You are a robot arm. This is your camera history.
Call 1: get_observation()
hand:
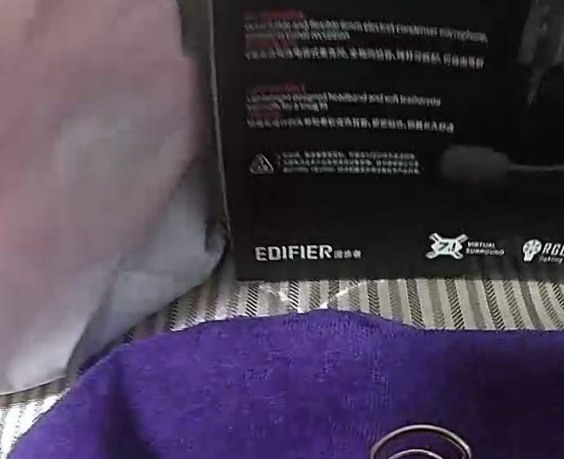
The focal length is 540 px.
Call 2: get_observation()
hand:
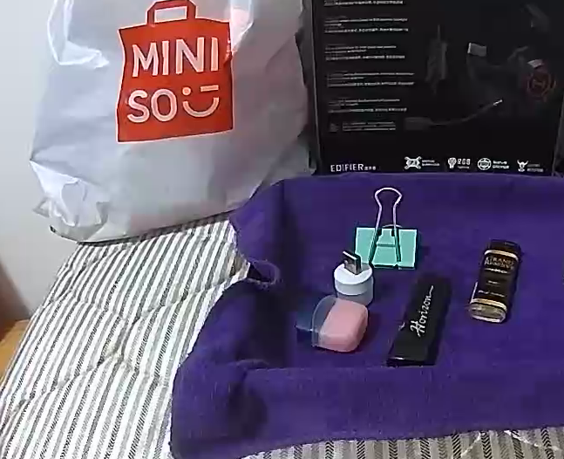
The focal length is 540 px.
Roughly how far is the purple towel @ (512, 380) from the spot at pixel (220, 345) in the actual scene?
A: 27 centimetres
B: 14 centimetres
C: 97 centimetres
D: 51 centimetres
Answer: B
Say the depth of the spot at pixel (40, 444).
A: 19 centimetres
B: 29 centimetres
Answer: B
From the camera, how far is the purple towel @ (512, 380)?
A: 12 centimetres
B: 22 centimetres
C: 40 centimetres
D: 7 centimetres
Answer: B
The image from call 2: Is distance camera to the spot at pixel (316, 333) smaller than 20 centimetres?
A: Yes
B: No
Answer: B
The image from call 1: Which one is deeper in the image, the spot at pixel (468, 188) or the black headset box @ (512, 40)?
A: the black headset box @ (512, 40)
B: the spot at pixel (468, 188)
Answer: B
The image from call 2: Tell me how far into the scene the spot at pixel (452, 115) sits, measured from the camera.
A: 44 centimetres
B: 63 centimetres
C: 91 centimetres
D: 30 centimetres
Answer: A
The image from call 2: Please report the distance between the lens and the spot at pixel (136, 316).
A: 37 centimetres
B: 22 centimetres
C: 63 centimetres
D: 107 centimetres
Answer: A
